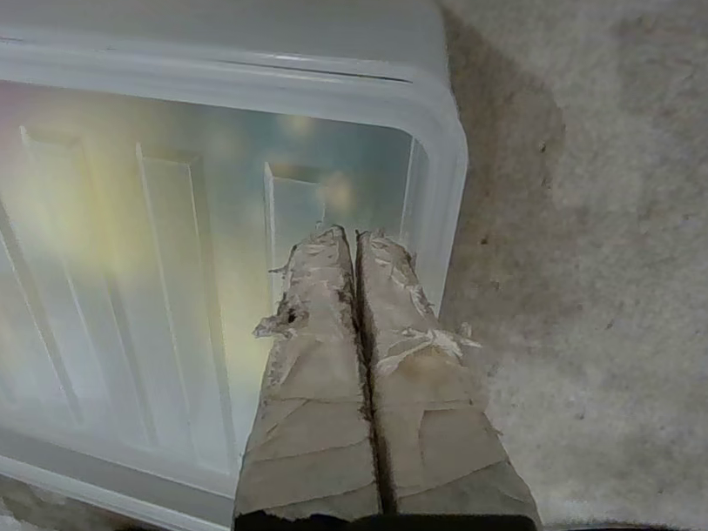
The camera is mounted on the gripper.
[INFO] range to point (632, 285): 8.1 in
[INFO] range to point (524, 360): 9.4 in
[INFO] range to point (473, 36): 6.6 in
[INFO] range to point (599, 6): 6.2 in
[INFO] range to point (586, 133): 7.0 in
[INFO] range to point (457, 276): 8.7 in
